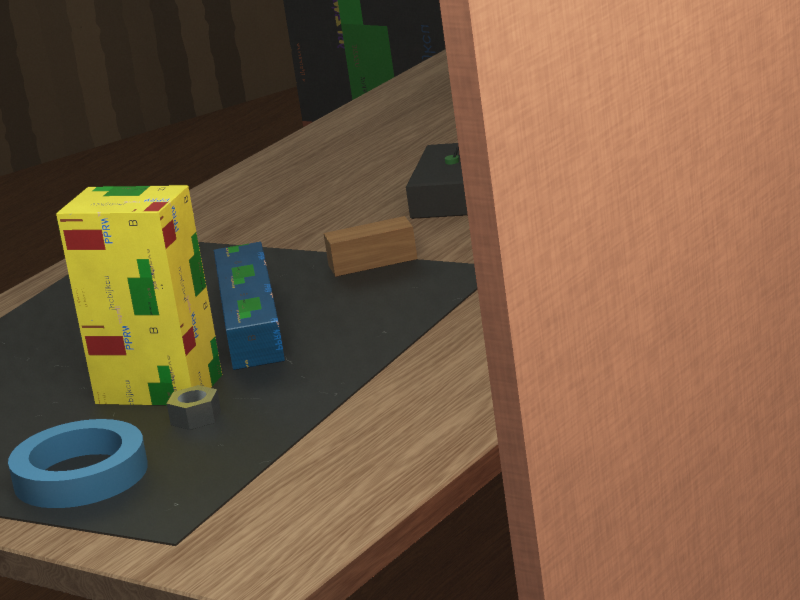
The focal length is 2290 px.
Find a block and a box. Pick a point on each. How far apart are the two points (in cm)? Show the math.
Block: at (370, 246), depth ≈ 217.7 cm
Box: at (248, 306), depth ≈ 203.3 cm
Difference across the image ≈ 12.1 cm
Depth difference = 217.7 − 203.3 = 14.4 cm
Straight-line distance = √(difference across the image² + depth difference²) = √(12.1² + 14.4²) = 18.8 cm
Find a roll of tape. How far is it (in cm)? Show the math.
Location: (81, 480)
Edges: (11, 476), (144, 450)
Size in the image = √((144 − 11)² + (476 − 450)²) = 136 px
Actual size ≈ 10.6 cm
Depth = focal length × actual size / size in the image = 2290 × 10.6 / 136 = 178.5 cm
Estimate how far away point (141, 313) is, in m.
1.925
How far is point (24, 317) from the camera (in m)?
2.191
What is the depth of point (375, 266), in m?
2.185
